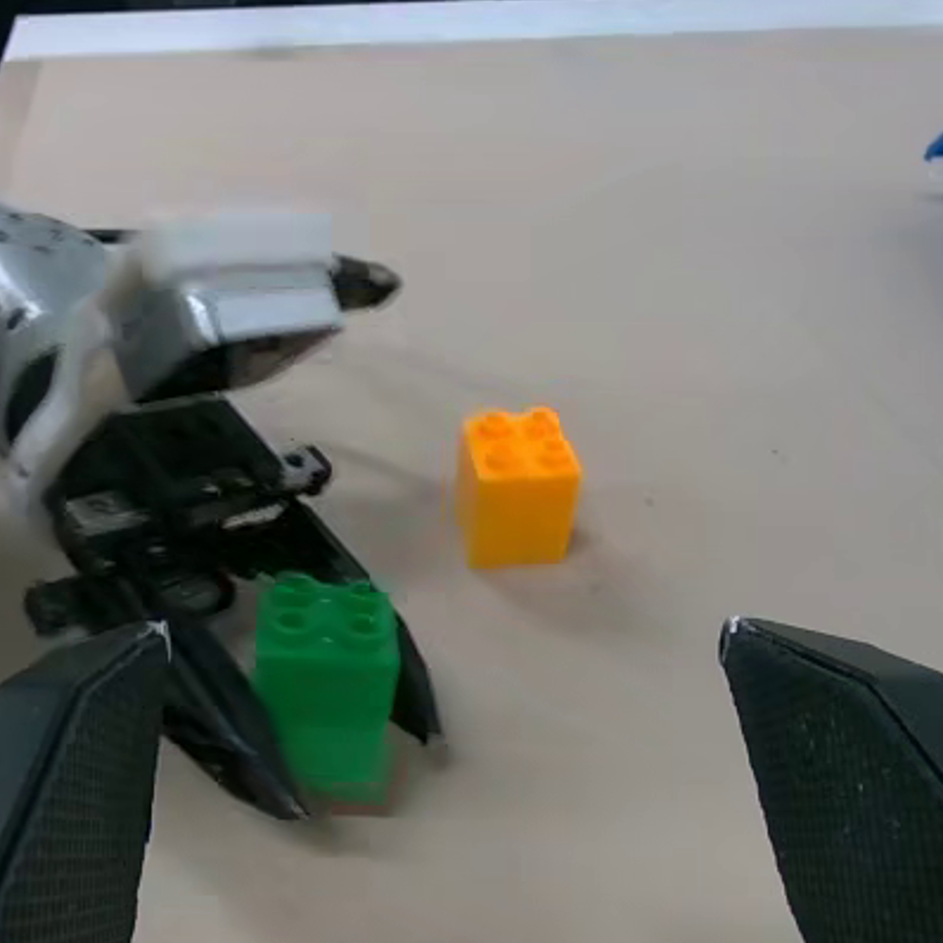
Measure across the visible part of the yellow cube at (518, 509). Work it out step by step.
Actual span ≈ 4.6 cm
Edges: (518, 413), (518, 565)
Apparent span = 565 - 413 = 152 px
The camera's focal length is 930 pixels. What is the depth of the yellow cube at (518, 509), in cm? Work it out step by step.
Distance from the camera = focal length * actual span / apparent span = 930 * 4.6 / 152 = 28.1 cm
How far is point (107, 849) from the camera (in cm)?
7.8
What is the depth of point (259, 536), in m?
0.251
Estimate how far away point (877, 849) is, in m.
0.073
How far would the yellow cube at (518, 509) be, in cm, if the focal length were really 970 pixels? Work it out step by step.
Distance from the camera = focal length * actual span / apparent span = 970 * 4.6 / 152 = 29.4 cm
